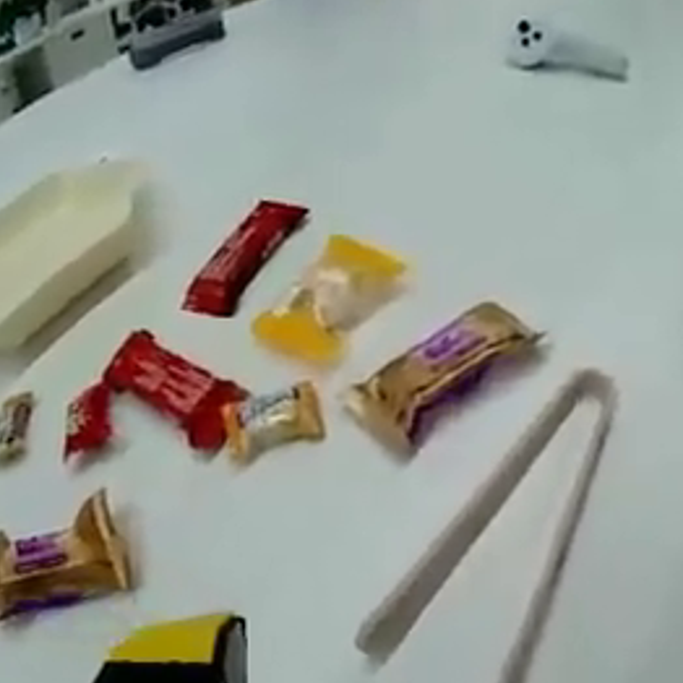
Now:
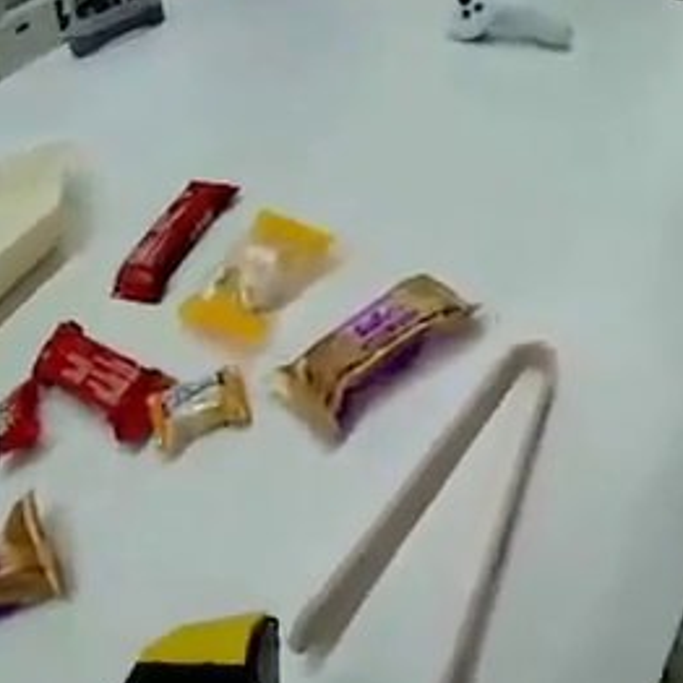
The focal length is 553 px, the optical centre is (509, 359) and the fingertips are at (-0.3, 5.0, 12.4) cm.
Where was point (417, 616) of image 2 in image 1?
[475, 623]
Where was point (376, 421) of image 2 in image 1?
[444, 439]
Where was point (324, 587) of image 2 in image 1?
[390, 594]
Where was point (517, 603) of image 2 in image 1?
[570, 615]
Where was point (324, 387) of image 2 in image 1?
[397, 405]
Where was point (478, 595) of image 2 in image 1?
[535, 605]
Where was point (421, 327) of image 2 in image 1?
[488, 352]
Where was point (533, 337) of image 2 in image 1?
[589, 365]
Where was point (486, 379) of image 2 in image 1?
[548, 404]
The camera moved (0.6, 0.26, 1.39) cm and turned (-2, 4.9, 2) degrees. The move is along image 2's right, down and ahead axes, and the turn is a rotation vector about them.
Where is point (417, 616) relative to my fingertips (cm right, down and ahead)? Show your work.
Match in image 1: (475, 623)
Lens distortion: too large to triangulate
Estimated depth ~ 15.7 cm
Right of the camera ~ -2.9 cm
Down from the camera ~ 8.0 cm
Offset = (right, down, depth) - fingertips = (-2.9, 8.0, 15.7) - (-0.3, 5.0, 12.4) = (-2.6, 3.0, 3.3) cm
Would closing now pinch that exact spot? no
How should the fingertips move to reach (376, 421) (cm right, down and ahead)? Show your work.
Match in image 1: (444, 439)
Lens distortion: too large to triangulate
Estimated depth ~ 20.3 cm
Right of the camera = (x - centre x) * depth / focal length = (376 - 509) * 20.3 / 553 = -4.9 cm
Down from the camera = (y - centre y) * depth / focal length = (421 - 359) * 20.3 / 553 = 2.3 cm
Offset = (right, down, depth) - fingertips = (-4.9, 2.3, 20.3) - (-0.3, 5.0, 12.4) = (-4.6, -2.7, 7.9) cm
Would closing now pinch that exact spot? no
